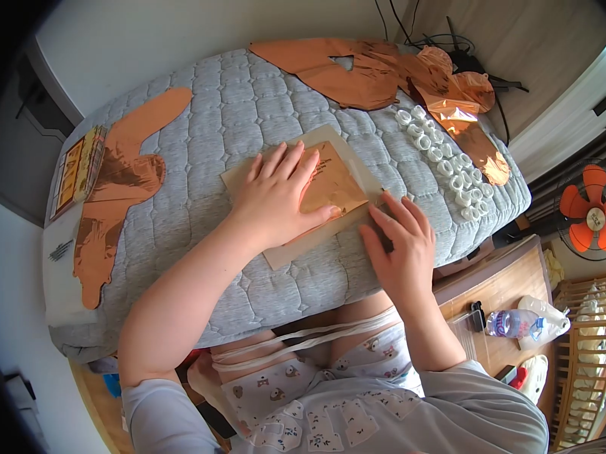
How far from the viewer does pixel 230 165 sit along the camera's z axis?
0.34 m

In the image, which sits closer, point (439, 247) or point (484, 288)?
point (439, 247)

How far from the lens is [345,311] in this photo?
0.57 meters

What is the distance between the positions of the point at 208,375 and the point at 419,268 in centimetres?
57.3

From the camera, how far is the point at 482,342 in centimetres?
54.2

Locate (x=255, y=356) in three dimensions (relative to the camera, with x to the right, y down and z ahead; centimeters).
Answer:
(-11.1, 27.8, 44.3)

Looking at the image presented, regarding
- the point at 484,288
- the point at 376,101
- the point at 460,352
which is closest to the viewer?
the point at 460,352

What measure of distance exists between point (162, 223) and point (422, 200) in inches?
15.71

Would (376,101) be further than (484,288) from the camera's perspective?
No

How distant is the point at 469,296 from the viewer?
0.61 meters

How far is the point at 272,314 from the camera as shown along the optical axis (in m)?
0.30

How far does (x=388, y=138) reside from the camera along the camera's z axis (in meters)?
0.36

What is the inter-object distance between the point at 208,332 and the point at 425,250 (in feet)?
1.04

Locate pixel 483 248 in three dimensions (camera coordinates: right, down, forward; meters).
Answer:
(0.865, 0.098, 0.869)

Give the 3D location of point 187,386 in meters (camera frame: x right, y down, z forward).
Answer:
(-0.345, 0.441, 0.485)

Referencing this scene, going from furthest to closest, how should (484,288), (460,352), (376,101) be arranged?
1. (484,288)
2. (376,101)
3. (460,352)

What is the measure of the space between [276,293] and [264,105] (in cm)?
31.8

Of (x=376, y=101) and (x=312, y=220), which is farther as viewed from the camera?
(x=376, y=101)

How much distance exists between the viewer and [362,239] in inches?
11.95

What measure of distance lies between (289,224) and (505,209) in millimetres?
419

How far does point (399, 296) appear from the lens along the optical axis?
10.46 inches

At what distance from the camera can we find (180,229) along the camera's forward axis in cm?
30.2

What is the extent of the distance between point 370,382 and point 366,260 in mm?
301
